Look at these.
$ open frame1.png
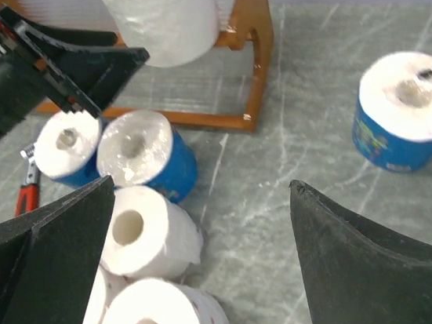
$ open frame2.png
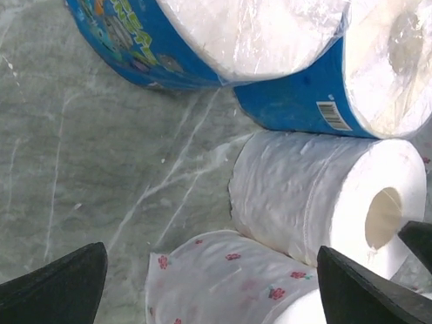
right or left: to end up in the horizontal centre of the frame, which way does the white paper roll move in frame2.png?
Left
